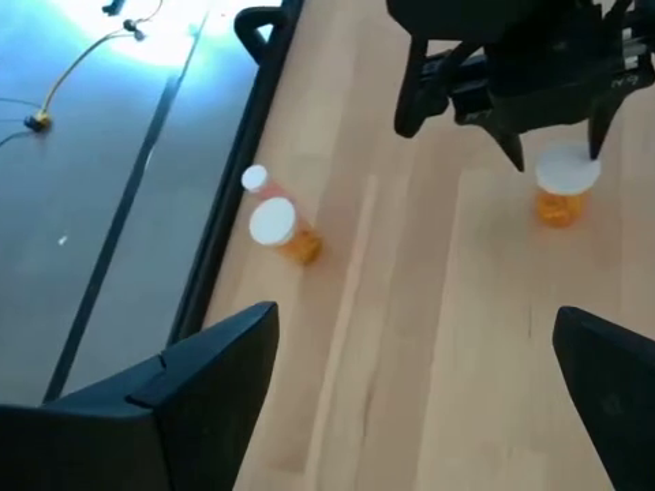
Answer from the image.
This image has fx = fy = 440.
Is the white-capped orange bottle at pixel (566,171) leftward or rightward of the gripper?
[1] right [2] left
1
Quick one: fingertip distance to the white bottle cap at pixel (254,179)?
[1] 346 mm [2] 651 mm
1
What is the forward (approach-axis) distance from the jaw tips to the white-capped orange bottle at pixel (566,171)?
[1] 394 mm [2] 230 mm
2
